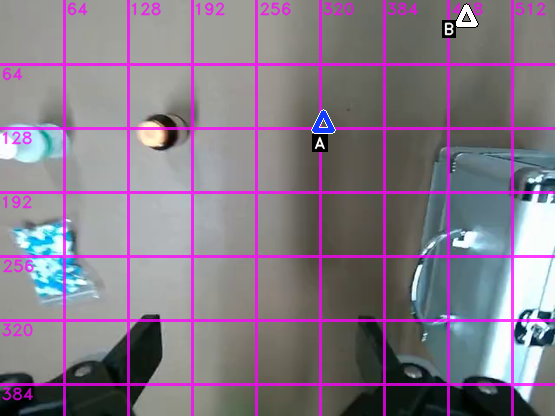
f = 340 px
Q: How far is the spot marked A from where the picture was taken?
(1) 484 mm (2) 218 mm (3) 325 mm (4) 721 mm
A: 1
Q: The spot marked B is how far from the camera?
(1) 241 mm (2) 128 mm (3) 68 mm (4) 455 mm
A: 4
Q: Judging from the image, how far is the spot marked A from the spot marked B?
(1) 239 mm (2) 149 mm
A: 1
